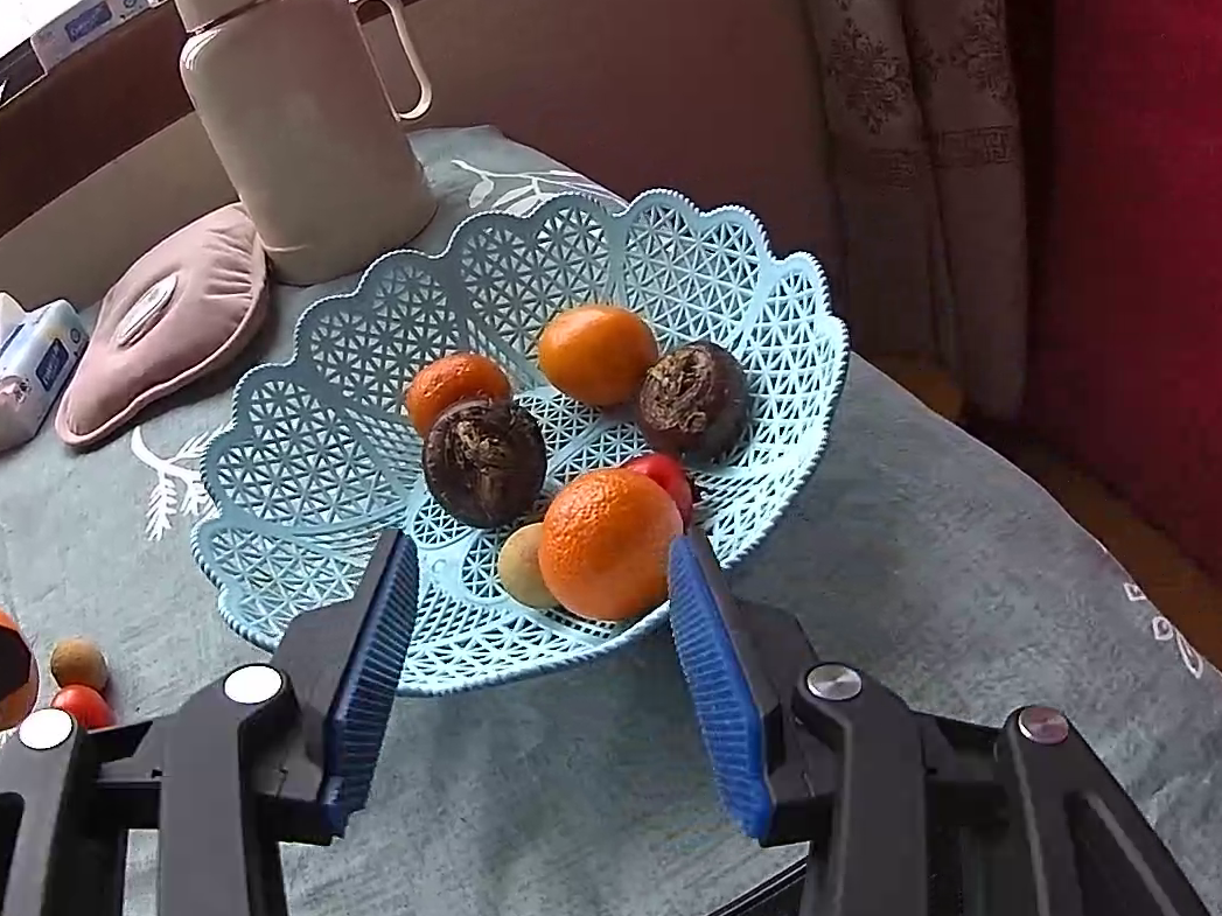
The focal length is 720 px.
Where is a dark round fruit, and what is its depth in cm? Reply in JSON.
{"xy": [483, 449], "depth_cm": 23.0}
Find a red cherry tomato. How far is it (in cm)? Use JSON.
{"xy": [81, 703], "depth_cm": 20.9}
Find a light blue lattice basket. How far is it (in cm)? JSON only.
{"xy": [314, 466], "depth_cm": 26.8}
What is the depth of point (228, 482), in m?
0.237
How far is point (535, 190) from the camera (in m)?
0.440
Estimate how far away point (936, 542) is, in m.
0.176
